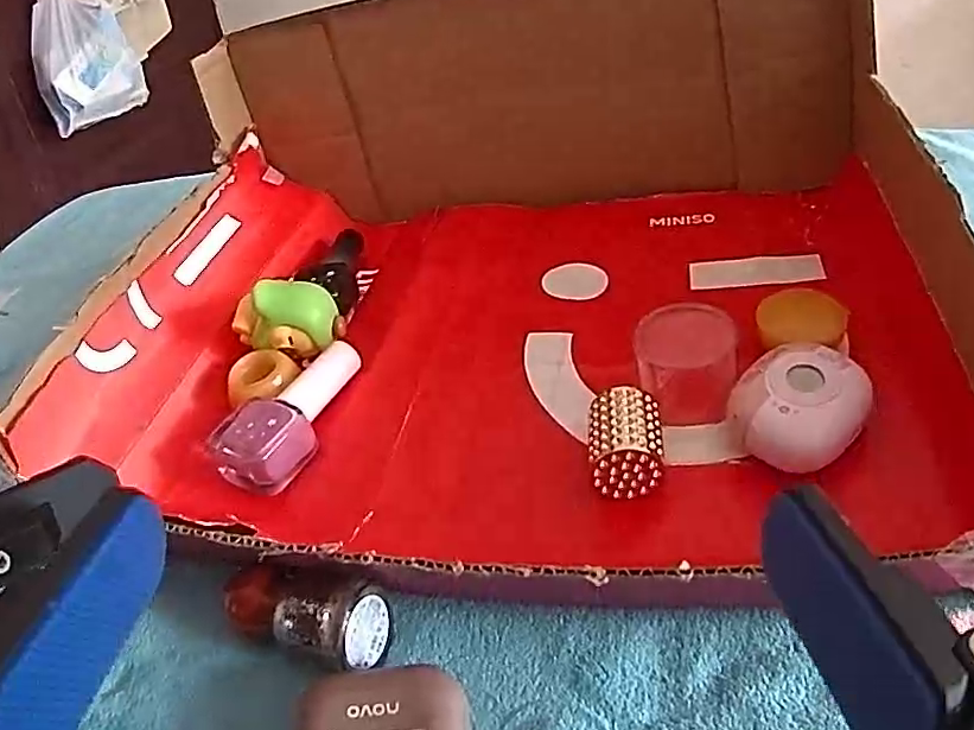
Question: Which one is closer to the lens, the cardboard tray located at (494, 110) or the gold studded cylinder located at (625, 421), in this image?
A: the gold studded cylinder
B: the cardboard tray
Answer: A

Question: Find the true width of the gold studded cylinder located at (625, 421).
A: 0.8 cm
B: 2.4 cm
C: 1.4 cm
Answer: B

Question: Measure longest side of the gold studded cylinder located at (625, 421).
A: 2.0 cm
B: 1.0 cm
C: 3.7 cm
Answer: C

